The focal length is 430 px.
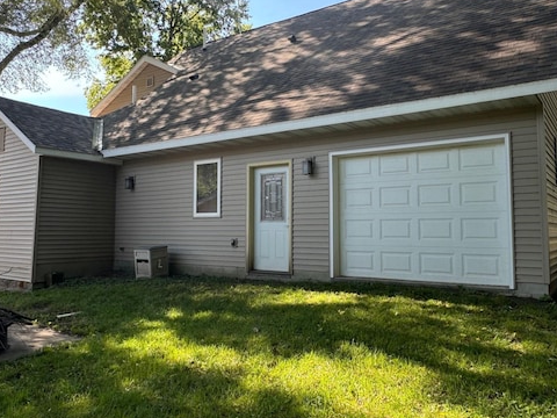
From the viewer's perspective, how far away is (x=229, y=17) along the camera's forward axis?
77.1ft

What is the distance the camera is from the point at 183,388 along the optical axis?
10.4 feet

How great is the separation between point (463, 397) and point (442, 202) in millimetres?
3893

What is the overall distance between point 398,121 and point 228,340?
416 centimetres

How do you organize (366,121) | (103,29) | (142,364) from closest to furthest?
(142,364)
(366,121)
(103,29)

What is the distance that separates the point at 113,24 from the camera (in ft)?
54.1

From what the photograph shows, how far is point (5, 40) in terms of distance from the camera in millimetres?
12958

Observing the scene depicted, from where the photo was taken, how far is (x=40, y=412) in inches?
113

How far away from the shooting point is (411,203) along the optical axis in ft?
21.8

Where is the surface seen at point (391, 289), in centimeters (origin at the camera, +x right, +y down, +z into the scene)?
(157, 112, 622)

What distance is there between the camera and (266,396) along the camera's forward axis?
300 centimetres

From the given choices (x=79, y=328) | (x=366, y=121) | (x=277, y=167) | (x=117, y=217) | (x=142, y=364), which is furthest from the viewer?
(x=117, y=217)

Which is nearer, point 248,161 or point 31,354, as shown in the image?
point 31,354

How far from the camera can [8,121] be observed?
865cm

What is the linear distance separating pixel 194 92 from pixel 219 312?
22.1ft

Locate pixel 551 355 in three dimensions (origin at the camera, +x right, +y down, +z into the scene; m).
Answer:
(2.17, 1.16, 3.64)

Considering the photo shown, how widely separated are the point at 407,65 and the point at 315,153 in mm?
2024

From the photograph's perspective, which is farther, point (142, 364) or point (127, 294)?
point (127, 294)

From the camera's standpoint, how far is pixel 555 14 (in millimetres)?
6282

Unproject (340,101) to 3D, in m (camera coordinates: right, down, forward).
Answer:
(0.98, -1.71, 6.88)

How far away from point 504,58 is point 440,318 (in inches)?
141

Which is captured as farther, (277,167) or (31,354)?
(277,167)

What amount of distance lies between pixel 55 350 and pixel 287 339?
2.29 m
